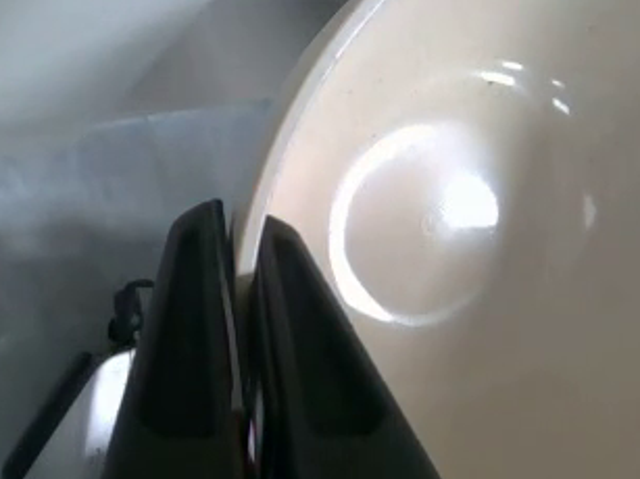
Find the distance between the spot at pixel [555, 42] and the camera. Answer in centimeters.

16.5 centimetres.

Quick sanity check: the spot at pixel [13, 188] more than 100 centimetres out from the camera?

Nope.

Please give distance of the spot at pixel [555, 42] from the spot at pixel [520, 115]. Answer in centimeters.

1.8 centimetres.

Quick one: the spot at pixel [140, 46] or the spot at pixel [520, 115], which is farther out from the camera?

The spot at pixel [140, 46].

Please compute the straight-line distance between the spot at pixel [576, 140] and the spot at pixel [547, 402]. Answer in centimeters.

6.5 centimetres.

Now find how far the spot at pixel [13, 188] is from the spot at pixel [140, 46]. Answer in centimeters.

40.6 centimetres.

